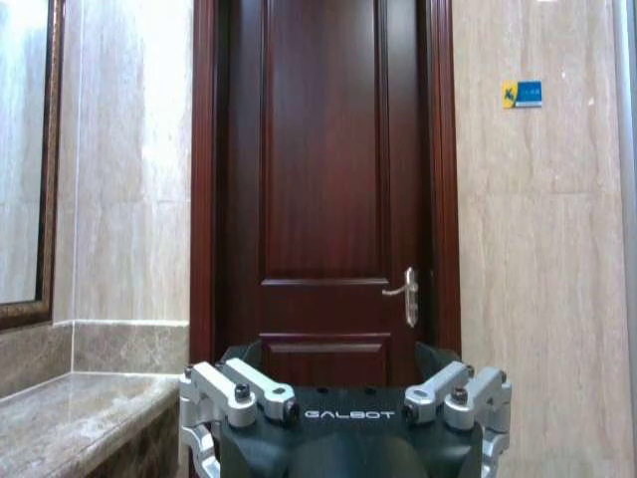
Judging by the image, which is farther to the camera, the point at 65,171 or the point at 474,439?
the point at 65,171

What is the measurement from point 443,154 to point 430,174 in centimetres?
6.4

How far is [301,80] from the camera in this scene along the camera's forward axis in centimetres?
112.8

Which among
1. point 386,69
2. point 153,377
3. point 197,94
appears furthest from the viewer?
point 386,69

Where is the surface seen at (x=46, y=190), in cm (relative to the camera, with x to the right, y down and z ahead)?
(-82.3, -11.7, 93.7)

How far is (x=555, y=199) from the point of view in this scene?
3.195 ft

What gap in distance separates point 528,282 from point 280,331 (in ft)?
2.563

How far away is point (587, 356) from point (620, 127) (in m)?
0.530

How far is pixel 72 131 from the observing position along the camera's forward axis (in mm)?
1043

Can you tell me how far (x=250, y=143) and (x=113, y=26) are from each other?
0.542 m

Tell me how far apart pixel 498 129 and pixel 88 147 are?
1321 mm

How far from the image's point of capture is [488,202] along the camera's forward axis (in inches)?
38.61

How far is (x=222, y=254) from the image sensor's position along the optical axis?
1.060m

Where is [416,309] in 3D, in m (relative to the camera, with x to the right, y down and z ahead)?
(0.302, 0.161, 1.051)

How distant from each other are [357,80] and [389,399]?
3.608ft

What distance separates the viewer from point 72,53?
105.0 centimetres

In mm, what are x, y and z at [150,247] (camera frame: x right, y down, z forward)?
(-550, 9, 1009)

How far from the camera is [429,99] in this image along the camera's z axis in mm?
1021

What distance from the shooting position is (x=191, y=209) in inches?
38.92

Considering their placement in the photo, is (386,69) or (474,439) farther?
(386,69)

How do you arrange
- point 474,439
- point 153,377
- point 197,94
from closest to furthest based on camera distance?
point 474,439 → point 153,377 → point 197,94

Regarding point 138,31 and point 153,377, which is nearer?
point 153,377

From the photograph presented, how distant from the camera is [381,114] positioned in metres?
1.107
